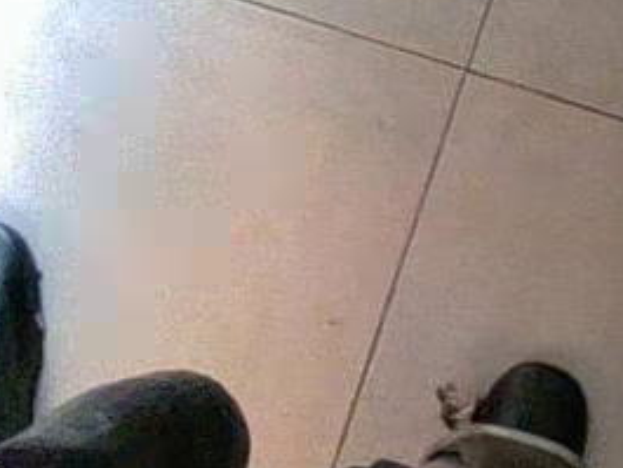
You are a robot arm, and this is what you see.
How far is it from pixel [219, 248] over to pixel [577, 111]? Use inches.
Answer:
9.6 inches
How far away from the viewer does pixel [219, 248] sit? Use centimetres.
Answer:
62.6 centimetres
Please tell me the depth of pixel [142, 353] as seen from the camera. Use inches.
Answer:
24.8 inches
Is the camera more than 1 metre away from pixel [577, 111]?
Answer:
no
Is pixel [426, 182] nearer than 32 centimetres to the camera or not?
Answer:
no
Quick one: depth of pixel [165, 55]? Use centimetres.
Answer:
64.5 centimetres
